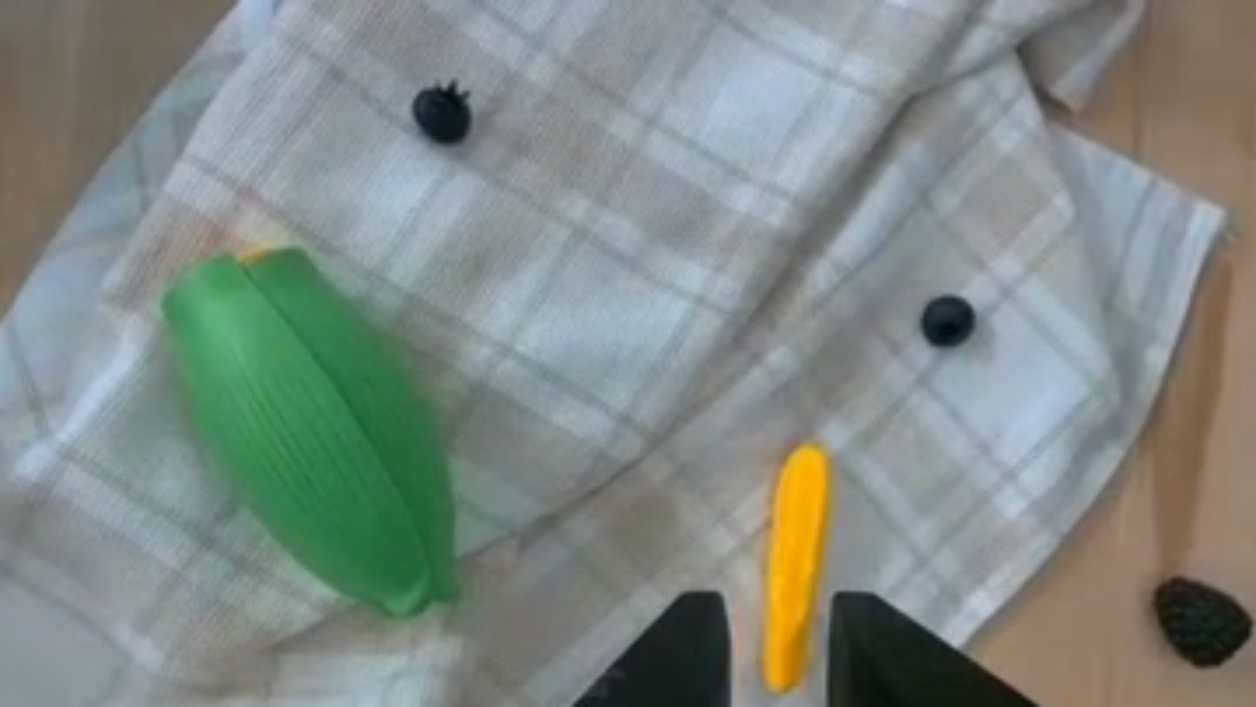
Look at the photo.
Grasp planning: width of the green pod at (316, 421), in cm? About 4.5 cm.
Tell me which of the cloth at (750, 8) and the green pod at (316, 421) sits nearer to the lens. The green pod is closest.
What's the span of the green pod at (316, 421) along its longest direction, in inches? Approximately 3.6 in.
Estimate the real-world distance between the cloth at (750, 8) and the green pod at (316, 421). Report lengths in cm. roughly 17.3 cm
